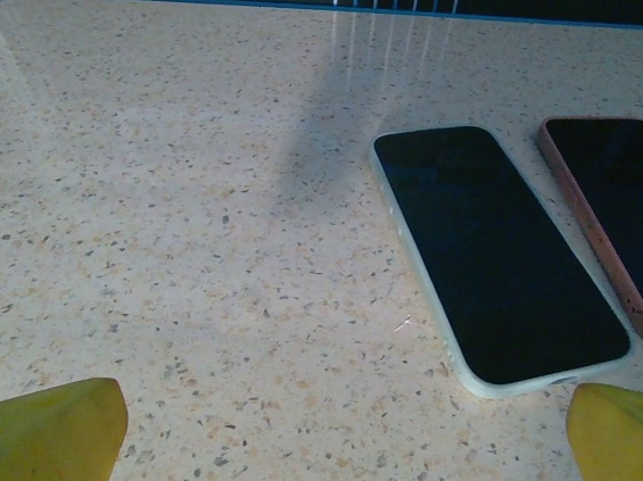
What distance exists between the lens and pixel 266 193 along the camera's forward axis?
0.23 meters

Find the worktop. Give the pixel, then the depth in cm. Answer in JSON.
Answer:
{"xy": [146, 200], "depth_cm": 22.5}

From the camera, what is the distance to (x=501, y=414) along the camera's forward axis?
15.8cm

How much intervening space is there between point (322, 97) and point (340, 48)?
7.0cm

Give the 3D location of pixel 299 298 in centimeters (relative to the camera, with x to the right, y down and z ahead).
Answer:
(-0.9, 2.5, 18.9)

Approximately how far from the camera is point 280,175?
0.24m

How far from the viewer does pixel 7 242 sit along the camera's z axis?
20.6 centimetres

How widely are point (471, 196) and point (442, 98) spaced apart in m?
0.11

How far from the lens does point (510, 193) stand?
21.8 cm

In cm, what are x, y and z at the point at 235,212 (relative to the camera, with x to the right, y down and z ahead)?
(-4.3, -1.4, 22.2)

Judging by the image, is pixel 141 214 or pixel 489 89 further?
pixel 489 89

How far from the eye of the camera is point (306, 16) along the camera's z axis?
371 millimetres

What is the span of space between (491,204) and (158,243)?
15.9 centimetres

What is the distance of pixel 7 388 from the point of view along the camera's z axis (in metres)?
0.16

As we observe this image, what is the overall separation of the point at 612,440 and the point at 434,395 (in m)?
0.09

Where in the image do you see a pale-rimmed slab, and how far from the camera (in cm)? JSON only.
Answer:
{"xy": [497, 258], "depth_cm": 19.2}

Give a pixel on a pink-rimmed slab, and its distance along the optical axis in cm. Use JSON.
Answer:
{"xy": [640, 216], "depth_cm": 21.1}

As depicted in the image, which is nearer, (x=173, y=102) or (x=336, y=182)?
(x=336, y=182)

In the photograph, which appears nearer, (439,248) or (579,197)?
(439,248)

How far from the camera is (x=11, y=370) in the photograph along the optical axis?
6.57 inches
